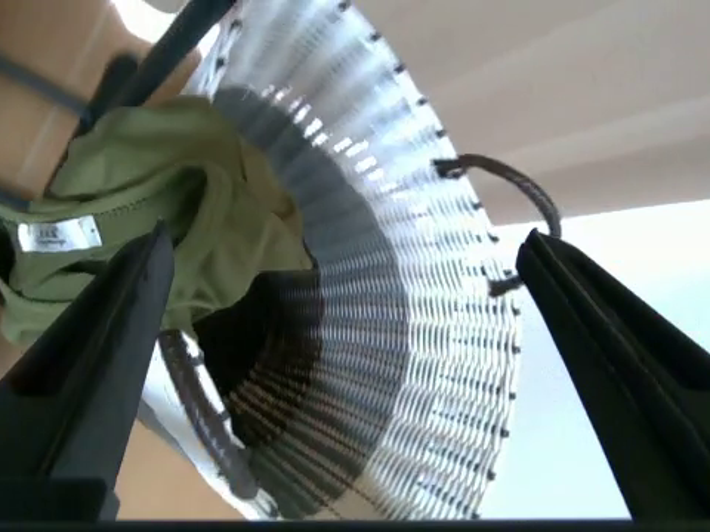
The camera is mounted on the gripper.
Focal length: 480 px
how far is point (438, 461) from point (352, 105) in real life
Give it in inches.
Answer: Looks like 14.3 in.
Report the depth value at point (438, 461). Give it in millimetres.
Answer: Approximately 492 mm.
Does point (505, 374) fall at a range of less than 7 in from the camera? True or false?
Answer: false
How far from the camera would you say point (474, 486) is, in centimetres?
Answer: The camera is 45.2 cm from point (474, 486).
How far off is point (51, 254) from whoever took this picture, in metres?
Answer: Around 0.228 m.
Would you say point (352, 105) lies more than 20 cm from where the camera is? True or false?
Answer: true
